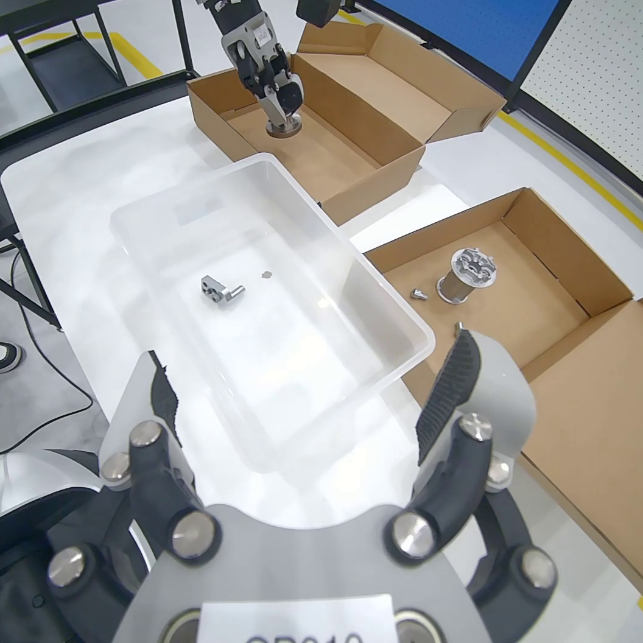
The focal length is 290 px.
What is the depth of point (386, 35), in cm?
53.3
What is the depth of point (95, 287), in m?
0.360
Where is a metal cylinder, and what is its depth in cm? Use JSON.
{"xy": [473, 268], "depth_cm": 34.8}
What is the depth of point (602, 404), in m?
0.272
